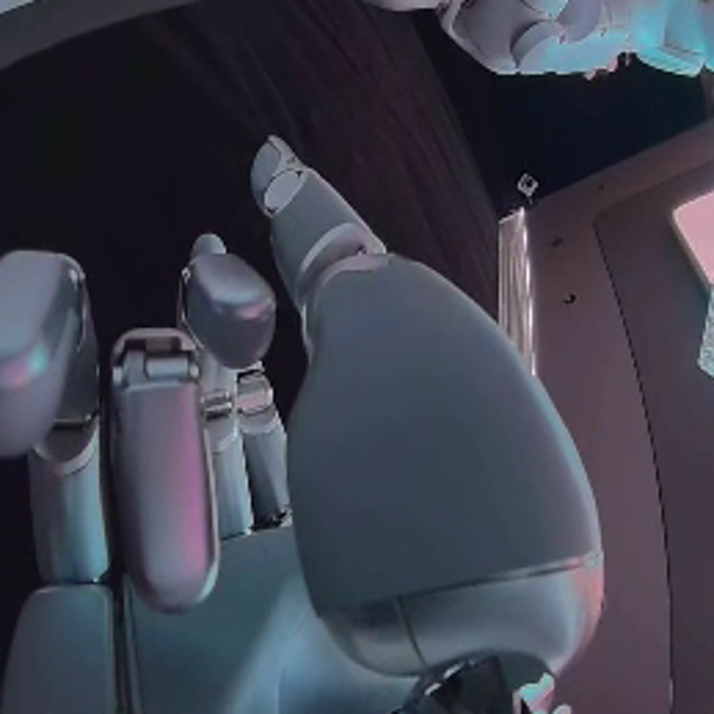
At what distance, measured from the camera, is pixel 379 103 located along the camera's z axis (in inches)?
56.22

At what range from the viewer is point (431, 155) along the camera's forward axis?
176.7cm

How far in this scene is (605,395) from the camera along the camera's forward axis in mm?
1442

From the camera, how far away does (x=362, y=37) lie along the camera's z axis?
145.6cm

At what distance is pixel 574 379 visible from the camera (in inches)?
62.00

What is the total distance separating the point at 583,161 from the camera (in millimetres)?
2416

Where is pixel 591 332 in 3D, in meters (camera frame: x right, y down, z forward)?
(1.177, -0.074, 1.670)

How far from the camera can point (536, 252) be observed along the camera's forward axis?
2239 mm

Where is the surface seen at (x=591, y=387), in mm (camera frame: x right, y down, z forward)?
(1055, 128, 1505)

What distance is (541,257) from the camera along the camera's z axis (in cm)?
217.8

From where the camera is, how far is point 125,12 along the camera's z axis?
0.839 ft
